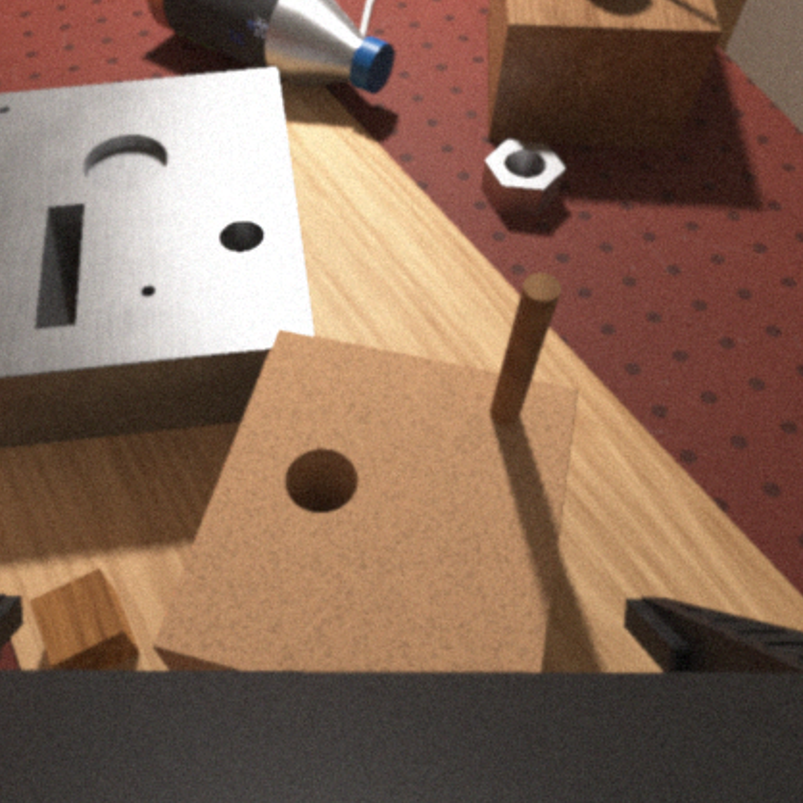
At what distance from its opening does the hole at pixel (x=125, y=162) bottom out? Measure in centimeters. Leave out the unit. 0.7
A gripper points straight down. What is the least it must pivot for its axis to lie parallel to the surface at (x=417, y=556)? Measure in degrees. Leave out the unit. 90
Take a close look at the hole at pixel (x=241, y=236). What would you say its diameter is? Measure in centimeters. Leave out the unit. 2.2
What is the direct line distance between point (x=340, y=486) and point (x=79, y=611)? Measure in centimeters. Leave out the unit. 11.1
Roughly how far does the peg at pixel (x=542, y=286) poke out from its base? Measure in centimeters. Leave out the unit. 6.7
